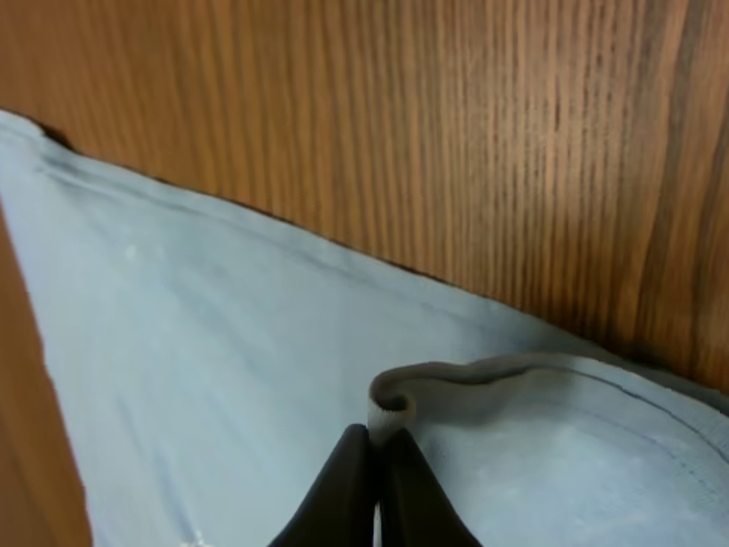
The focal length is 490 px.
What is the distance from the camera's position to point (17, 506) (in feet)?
1.733

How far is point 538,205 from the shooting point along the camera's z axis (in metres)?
0.138

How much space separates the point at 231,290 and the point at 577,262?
147 mm

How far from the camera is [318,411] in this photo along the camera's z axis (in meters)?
0.221

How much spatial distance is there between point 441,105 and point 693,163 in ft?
0.219

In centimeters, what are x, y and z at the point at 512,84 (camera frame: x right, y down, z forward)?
(4.0, -5.1, 13.1)

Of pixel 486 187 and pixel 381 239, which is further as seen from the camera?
pixel 381 239

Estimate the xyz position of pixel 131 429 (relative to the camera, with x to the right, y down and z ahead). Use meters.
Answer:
(-0.156, 0.104, 0.331)

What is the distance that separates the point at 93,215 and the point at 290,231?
12.7cm

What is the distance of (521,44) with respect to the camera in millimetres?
126

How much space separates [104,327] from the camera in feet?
0.984

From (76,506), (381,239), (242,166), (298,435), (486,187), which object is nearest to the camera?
(486,187)

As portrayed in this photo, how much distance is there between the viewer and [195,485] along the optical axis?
309 mm

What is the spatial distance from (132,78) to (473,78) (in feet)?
0.496

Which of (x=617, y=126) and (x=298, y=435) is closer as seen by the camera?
(x=617, y=126)

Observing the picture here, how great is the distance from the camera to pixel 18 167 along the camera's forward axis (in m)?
0.283

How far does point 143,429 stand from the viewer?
321 mm

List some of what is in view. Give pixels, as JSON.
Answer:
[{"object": "curled hem", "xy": [514, 366]}]
